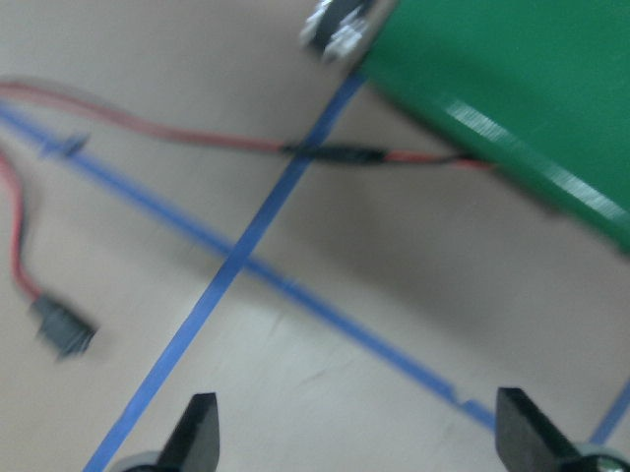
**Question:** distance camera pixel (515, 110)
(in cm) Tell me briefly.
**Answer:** 22 centimetres.

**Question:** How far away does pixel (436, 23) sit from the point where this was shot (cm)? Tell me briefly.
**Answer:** Somewhere near 23 centimetres.

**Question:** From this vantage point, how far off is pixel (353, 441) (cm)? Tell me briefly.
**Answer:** Somewhere near 27 centimetres.

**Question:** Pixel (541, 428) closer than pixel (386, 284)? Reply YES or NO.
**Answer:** YES

